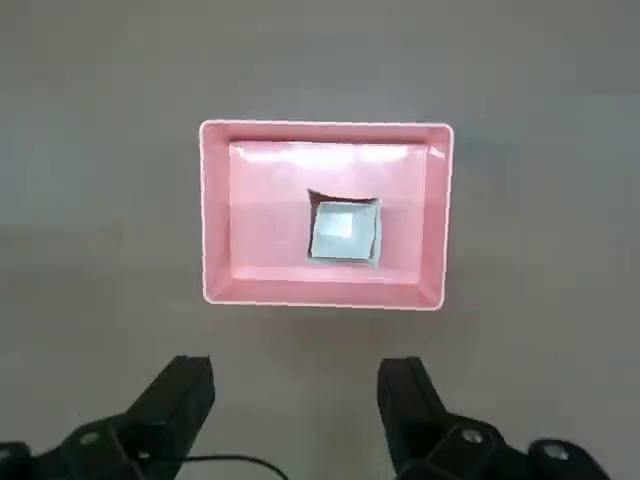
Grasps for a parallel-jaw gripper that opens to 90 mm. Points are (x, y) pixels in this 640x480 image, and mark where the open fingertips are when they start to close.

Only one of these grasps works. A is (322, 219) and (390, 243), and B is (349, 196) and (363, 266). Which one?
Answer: B

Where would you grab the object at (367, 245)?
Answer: [[341, 196], [343, 265]]

